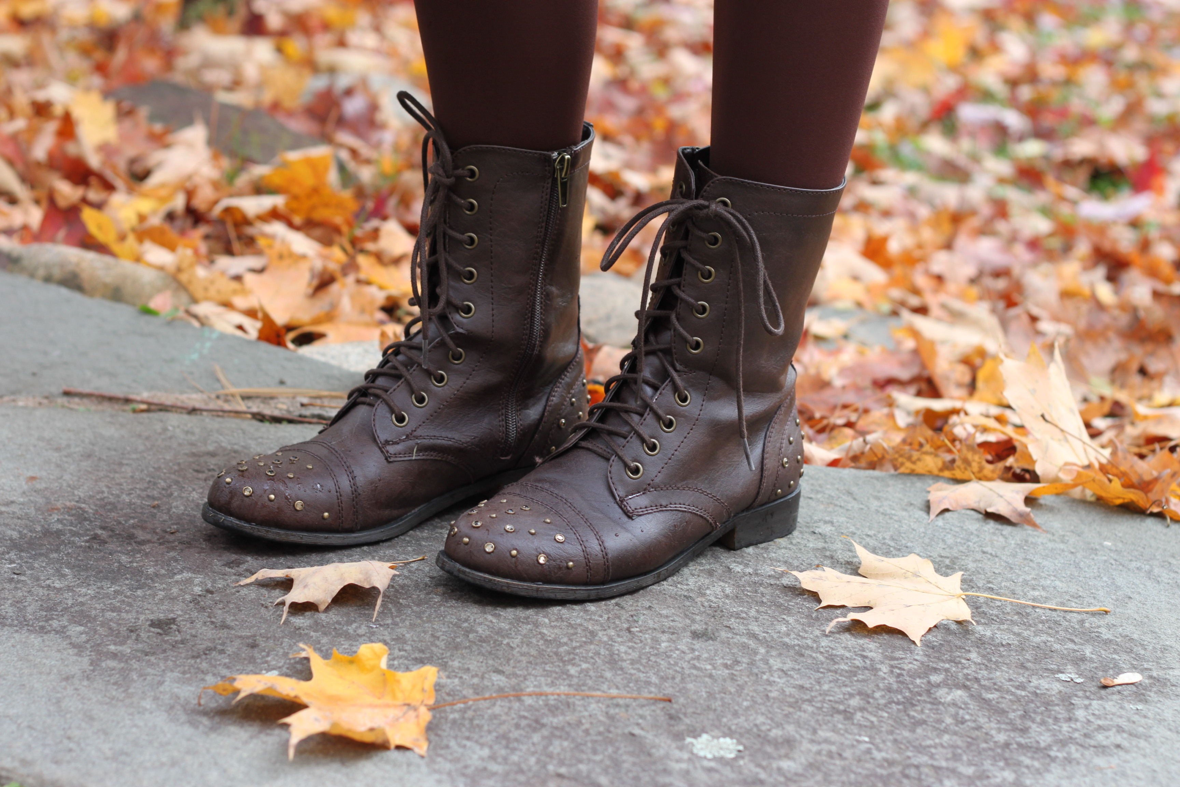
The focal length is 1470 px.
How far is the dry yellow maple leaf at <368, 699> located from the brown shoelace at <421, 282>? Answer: 32.9 centimetres
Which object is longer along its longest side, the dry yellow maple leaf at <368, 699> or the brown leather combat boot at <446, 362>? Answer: The brown leather combat boot
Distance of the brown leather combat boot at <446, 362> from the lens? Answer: 100.0 centimetres
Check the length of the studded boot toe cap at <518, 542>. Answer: 8.7 centimetres
